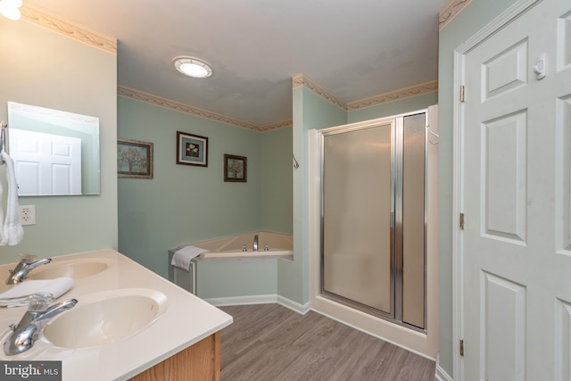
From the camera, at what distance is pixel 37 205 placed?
1.32m

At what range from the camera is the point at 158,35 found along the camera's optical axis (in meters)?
1.57

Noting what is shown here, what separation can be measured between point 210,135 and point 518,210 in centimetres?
310

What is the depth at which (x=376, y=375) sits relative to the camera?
1449 millimetres

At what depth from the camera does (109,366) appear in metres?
0.54

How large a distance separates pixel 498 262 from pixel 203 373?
4.34 feet

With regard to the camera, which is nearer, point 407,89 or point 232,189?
point 407,89

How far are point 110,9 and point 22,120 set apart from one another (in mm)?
822

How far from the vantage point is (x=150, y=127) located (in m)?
2.58

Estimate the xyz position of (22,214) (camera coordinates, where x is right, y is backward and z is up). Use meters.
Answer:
(-1.50, -1.27, -0.14)

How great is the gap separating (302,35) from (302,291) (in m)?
2.18

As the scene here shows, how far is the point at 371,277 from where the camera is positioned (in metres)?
1.93

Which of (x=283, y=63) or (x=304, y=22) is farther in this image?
(x=283, y=63)

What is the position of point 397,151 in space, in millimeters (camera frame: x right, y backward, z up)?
(888, -1766, 311)

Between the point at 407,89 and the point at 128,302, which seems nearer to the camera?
the point at 128,302

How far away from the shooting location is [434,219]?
1543 millimetres

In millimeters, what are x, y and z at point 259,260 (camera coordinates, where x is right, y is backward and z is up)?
(-282, -2387, -746)

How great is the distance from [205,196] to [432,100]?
9.61 ft

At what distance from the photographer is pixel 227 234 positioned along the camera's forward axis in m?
3.34

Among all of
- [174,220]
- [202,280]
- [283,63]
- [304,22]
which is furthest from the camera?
[174,220]

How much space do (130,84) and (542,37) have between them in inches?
119

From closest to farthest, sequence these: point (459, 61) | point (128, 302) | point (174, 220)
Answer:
point (128, 302), point (459, 61), point (174, 220)

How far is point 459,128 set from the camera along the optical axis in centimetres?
122
